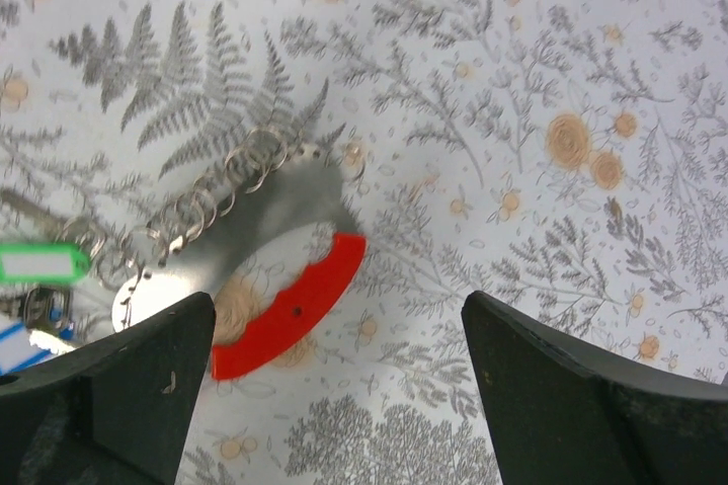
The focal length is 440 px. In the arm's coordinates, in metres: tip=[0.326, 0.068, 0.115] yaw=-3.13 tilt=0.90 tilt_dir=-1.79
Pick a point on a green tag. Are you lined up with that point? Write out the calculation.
Green tag: at (6, 262)
Going straight down, the gripper lands at: (287, 277)
Error right in the picture ≈ -0.142 m
Error up in the picture ≈ 0.011 m
Picture right, in the arm's axes = (cos(yaw), sin(yaw)) = (cos(-3.13), sin(-3.13)) = (-1.000, -0.012)
Picture up, in the arm's axes = (-sin(yaw), cos(yaw)) = (0.012, -1.000)
Move = error right × picture right + error up × picture up = -0.142 × (-1.000, -0.012) + 0.011 × (0.012, -1.000) = (0.142, -0.009) m
Goal = tip + move = (0.326, 0.068) + (0.142, -0.009) = (0.468, 0.059) m
Distance to move = √(0.142² + (-0.009)²) = 0.142 m
Lined up (within 0.02 m)? 0.142 ≥ 0.02, so no
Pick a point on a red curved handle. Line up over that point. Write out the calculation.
Red curved handle: at (305, 302)
Going straight down, the gripper lands at: (287, 277)
Error right in the picture ≈ 0.010 m
Error up in the picture ≈ -0.014 m
Picture right, in the arm's axes = (cos(yaw), sin(yaw)) = (cos(-3.13), sin(-3.13)) = (-1.000, -0.012)
Picture up, in the arm's axes = (-sin(yaw), cos(yaw)) = (0.012, -1.000)
Move = error right × picture right + error up × picture up = 0.010 × (-1.000, -0.012) + (-0.014) × (0.012, -1.000) = (-0.010, 0.014) m
Goal = tip + move = (0.326, 0.068) + (-0.010, 0.014) = (0.316, 0.082) m
Distance to move = √((-0.010)² + 0.014²) = 0.017 m
Lined up already (within 0.02 m)? 0.017 < 0.02, so yes
